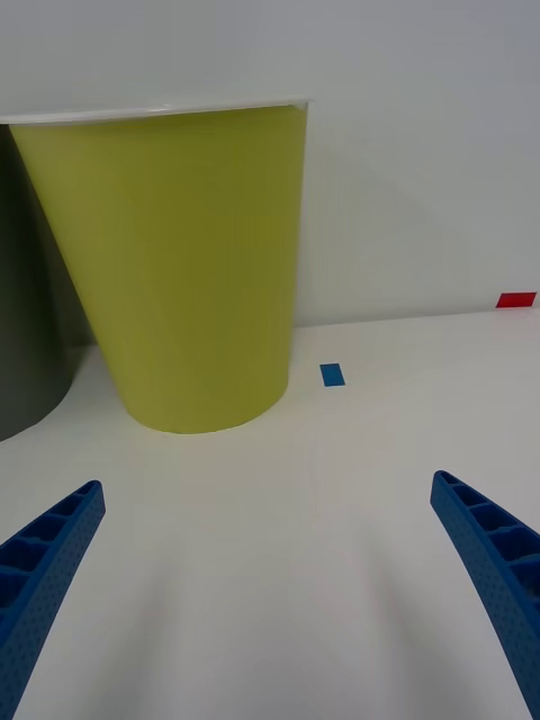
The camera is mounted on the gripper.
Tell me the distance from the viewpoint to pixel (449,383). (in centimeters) Around 40.1cm
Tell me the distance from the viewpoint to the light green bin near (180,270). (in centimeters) Around 27.7cm
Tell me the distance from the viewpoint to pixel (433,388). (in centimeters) Around 39.3cm
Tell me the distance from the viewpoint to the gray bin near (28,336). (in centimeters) Around 35.7cm
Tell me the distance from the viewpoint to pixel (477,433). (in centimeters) Around 34.0cm
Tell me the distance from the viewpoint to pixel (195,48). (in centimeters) Around 36.5cm
